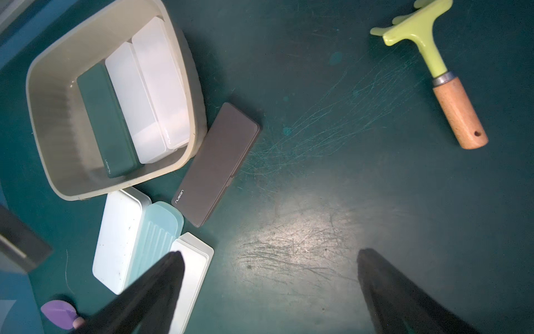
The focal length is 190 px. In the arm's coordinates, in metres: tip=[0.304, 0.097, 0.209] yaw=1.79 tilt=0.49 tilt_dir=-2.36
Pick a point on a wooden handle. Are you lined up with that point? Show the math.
Wooden handle: at (451, 95)
Spot straight below the gripper: (303, 188)
Offset right in the picture ~ 0.167 m
Offset up in the picture ~ 0.114 m
Picture right, in the arm's axes = (cos(yaw), sin(yaw)) = (cos(1.79), sin(1.79)) = (-0.217, 0.976)
Picture up, in the arm's axes = (-sin(yaw), cos(yaw)) = (-0.976, -0.217)
Move = offset right * picture right + offset up * picture up = 0.167 * (-0.217, 0.976) + 0.114 * (-0.976, -0.217) = (-0.148, 0.138) m
Goal = tip + move = (0.304, 0.097) + (-0.148, 0.138) = (0.156, 0.235) m
Distance to move = sqrt((-0.148)**2 + 0.138**2) = 0.202 m
Lined up (within 0.02 m)? 0.202 >= 0.02, so no
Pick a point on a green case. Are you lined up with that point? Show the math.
Green case: at (108, 123)
Spot straight below the gripper: (303, 188)
Offset right in the picture ~ -0.352 m
Offset up in the picture ~ 0.099 m
Picture right, in the arm's axes = (cos(yaw), sin(yaw)) = (cos(1.79), sin(1.79)) = (-0.217, 0.976)
Picture up, in the arm's axes = (-sin(yaw), cos(yaw)) = (-0.976, -0.217)
Move = offset right * picture right + offset up * picture up = -0.352 * (-0.217, 0.976) + 0.099 * (-0.976, -0.217) = (-0.020, -0.365) m
Goal = tip + move = (0.304, 0.097) + (-0.020, -0.365) = (0.284, -0.268) m
Distance to move = sqrt((-0.020)**2 + (-0.365)**2) = 0.366 m
Lined up (within 0.02 m)? 0.366 >= 0.02, so no
